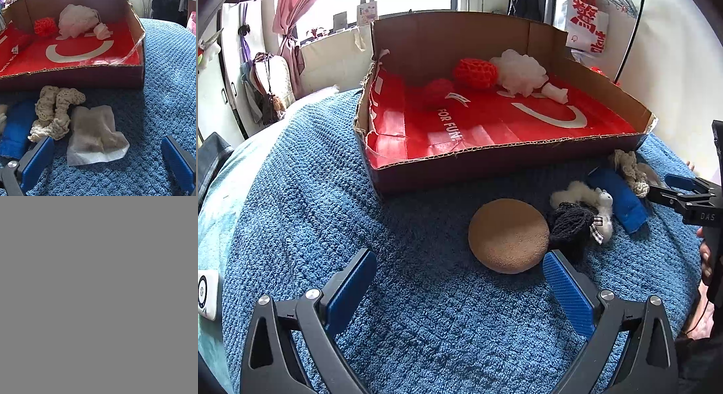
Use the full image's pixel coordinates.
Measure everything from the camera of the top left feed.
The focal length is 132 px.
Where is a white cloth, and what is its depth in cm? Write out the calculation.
Position in the image: (96, 135)
Edges: (71, 136), (123, 133)
Span in the image = sqrt((123 - 71)**2 + (136 - 133)**2) = 52 px
True span ~ 4.6 cm
Distance = focal length * true span / span in the image = 132 * 4.6 / 52 = 11.7 cm
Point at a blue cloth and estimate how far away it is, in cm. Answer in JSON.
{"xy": [17, 129], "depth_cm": 11.4}
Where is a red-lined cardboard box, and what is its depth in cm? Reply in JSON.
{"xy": [55, 80], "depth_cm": 13.4}
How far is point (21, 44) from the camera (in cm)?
25.1
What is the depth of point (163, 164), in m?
0.096
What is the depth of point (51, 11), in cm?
28.2
